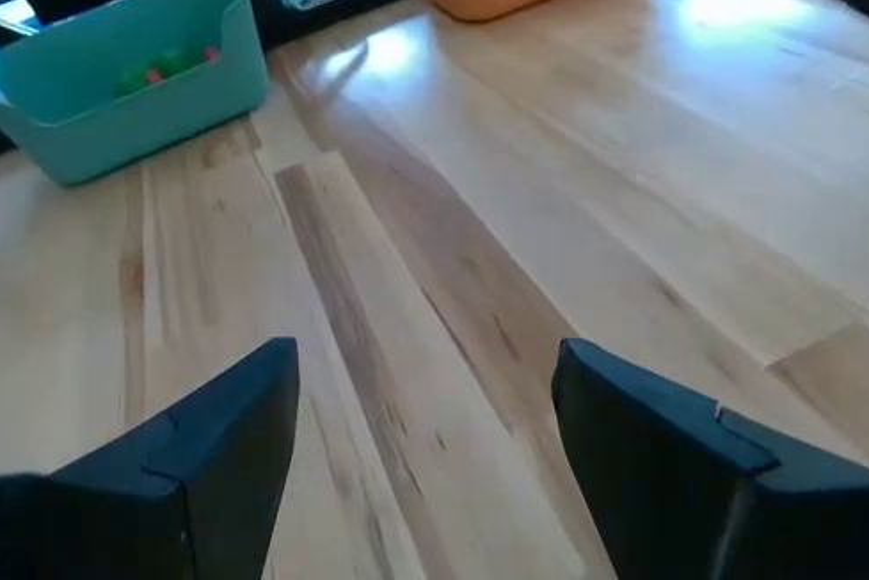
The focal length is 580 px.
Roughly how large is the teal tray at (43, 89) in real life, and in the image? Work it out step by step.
True size ≈ 18.6 cm
Edges: (3, 131), (255, 24)
Size in pixels = √((255 - 3)² + (131 - 24)²) = 274 px
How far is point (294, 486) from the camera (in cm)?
20.6
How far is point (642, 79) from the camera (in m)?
0.344
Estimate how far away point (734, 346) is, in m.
0.203
